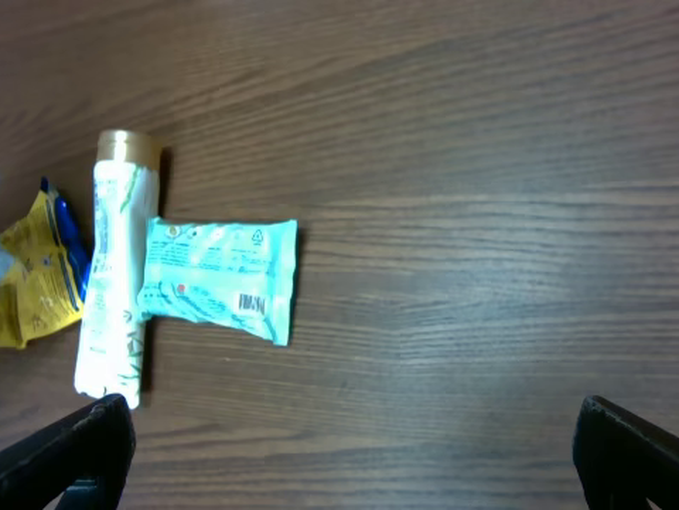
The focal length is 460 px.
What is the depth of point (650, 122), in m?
0.285
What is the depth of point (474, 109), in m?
0.322
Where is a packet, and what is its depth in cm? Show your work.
Pixel: (221, 264)
Opposite edges: (144, 269), (292, 283)
Size in pixels = sqrt((292 - 144)^2 + (283 - 269)^2) = 149 px
Real size: about 11.4 cm
Distance from the camera = focal length * real size / size in pixels = 460 * 11.4 / 149 = 35.2 cm
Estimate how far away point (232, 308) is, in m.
0.329
